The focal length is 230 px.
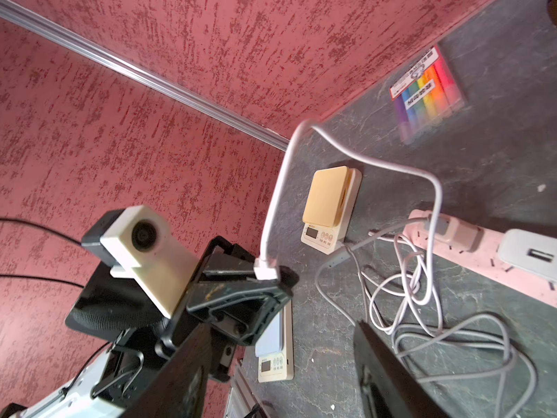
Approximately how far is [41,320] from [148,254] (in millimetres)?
672

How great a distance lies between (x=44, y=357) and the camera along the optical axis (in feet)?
1.88

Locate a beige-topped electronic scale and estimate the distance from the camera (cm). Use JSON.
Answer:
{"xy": [328, 208], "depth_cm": 49.8}

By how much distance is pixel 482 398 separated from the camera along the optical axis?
237 mm

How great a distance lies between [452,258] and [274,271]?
23.5 cm

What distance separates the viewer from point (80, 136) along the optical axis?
640 millimetres

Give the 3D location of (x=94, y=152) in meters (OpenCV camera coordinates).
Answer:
(-0.516, -0.147, 0.651)

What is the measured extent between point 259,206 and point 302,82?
416 millimetres

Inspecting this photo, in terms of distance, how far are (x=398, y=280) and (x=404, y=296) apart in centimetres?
2.8

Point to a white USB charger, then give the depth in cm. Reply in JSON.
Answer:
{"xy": [544, 262], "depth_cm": 16.4}

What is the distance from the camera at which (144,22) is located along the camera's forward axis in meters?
0.54

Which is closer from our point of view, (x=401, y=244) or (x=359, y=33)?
(x=401, y=244)

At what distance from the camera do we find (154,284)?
0.586 feet

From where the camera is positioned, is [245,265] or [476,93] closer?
[245,265]

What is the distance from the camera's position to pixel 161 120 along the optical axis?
2.419 feet

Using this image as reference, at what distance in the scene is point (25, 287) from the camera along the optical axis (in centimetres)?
56.6

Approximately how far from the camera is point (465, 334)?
0.861ft

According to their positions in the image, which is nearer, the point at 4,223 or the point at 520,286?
the point at 520,286

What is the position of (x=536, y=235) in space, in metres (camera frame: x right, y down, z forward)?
(0.189, 0.018, 0.172)
